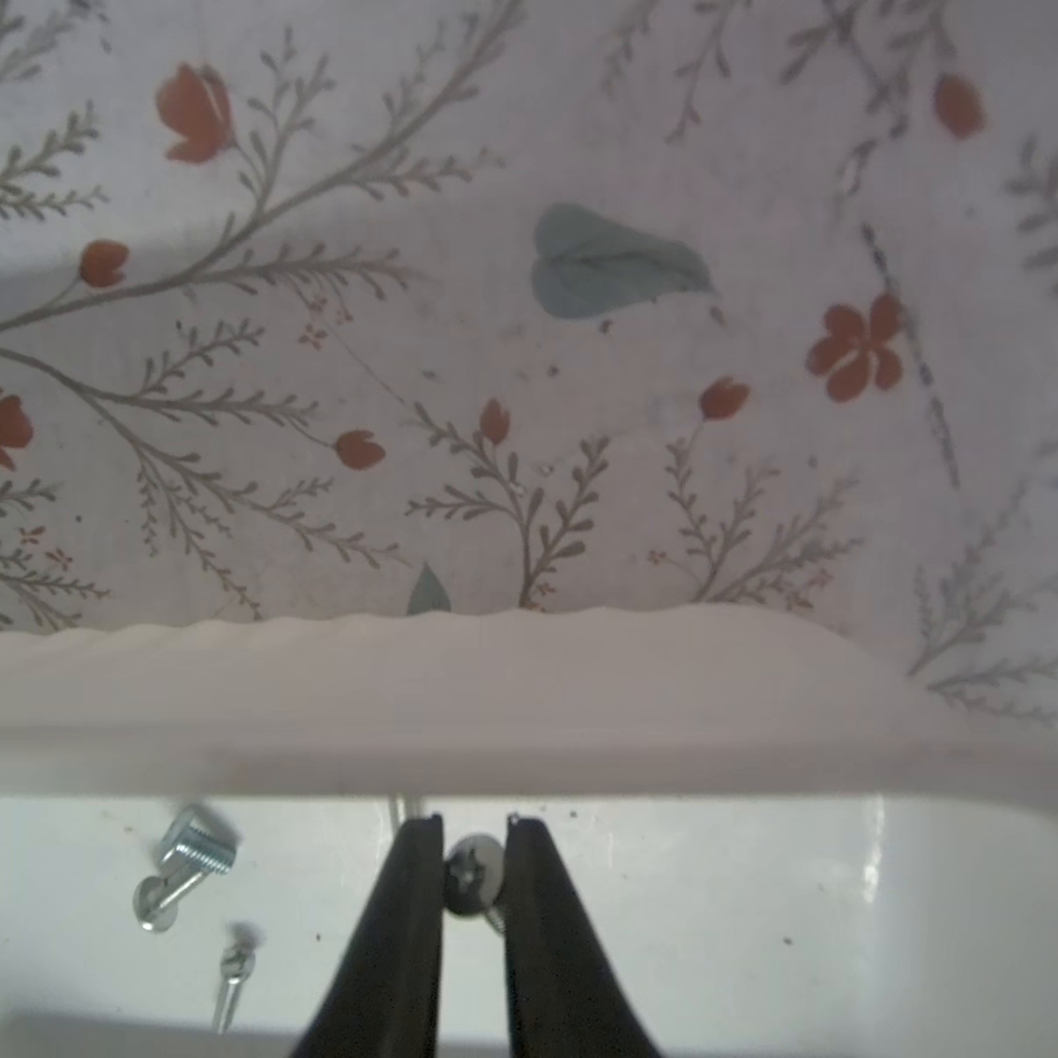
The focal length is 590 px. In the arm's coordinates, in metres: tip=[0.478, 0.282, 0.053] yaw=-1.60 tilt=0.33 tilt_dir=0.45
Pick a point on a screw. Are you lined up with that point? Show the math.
Screw: pixel (473, 875)
Where the gripper would land: (475, 856)
Offset right in the picture ~ 0.000 m
Offset up in the picture ~ -0.003 m
Picture right, in the arm's axes = (cos(yaw), sin(yaw)) = (cos(-1.60), sin(-1.60)) = (-0.029, -1.000)
Picture up, in the arm's axes = (-sin(yaw), cos(yaw)) = (1.000, -0.029)
Move = offset right * picture right + offset up * picture up = 0.000 * (-0.029, -1.000) + (-0.003) * (1.000, -0.029) = (-0.003, 0.000) m
Goal = tip + move = (0.478, 0.282) + (-0.003, 0.000) = (0.475, 0.282) m
Length of the move = sqrt((-0.003)**2 + 0.000**2) = 0.003 m
Lined up (within 0.02 m)? 0.003 < 0.02, so yes
